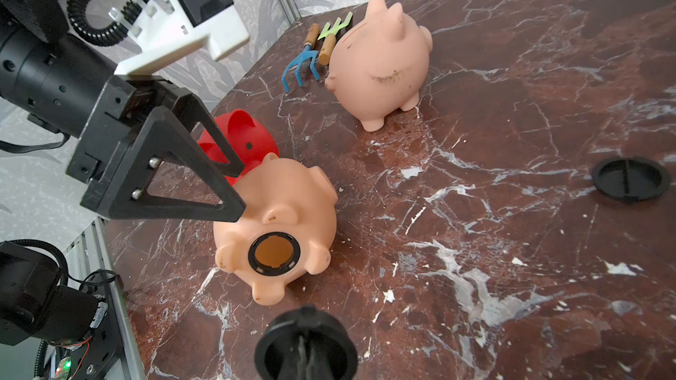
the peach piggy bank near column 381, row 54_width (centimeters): 11
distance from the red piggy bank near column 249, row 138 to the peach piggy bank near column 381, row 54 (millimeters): 168
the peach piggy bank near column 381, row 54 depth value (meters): 0.28
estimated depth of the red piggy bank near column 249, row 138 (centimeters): 32
